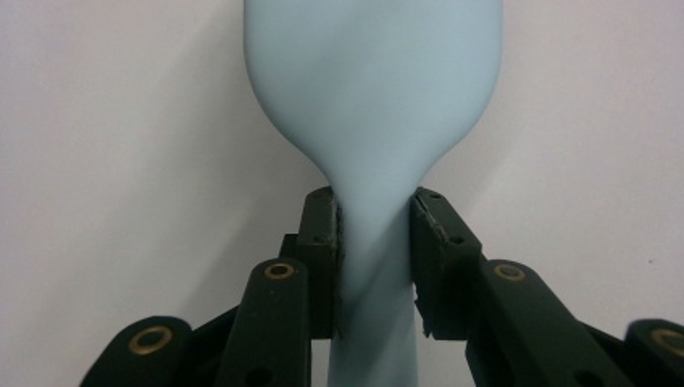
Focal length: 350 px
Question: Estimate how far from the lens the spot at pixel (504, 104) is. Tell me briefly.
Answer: Roughly 169 millimeters from the viewpoint.

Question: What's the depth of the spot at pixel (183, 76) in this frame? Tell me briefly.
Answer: Its depth is about 181 millimeters.

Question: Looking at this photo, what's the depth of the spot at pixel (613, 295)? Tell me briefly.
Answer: Its depth is about 153 millimeters.

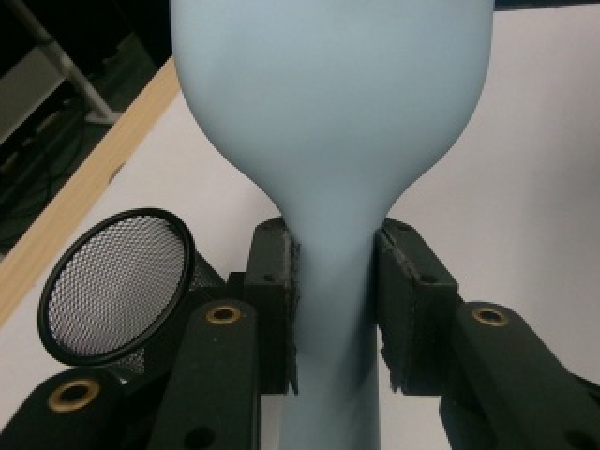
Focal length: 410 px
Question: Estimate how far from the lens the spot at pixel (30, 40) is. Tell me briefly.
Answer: Roughly 1496 millimeters from the viewpoint.

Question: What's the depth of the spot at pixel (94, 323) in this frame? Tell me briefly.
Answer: Its depth is about 232 millimeters.

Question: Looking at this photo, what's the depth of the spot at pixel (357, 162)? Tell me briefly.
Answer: Its depth is about 92 millimeters.

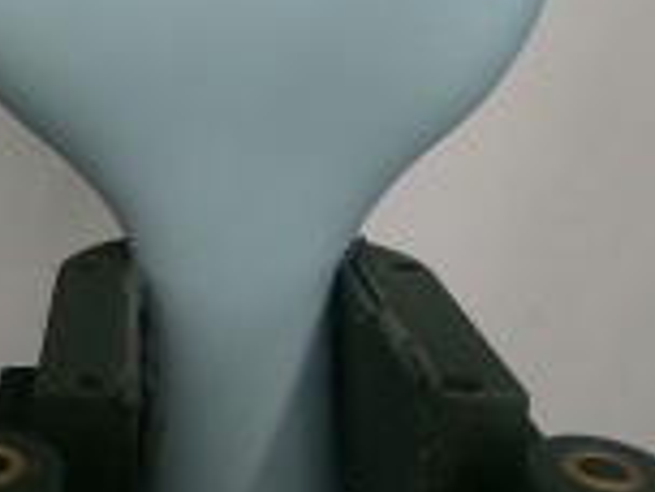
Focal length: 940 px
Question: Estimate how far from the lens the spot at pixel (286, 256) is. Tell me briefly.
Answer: Roughly 96 millimeters from the viewpoint.

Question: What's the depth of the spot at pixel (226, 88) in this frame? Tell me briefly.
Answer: Its depth is about 90 millimeters.

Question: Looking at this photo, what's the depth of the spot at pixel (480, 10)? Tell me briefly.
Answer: Its depth is about 89 millimeters.

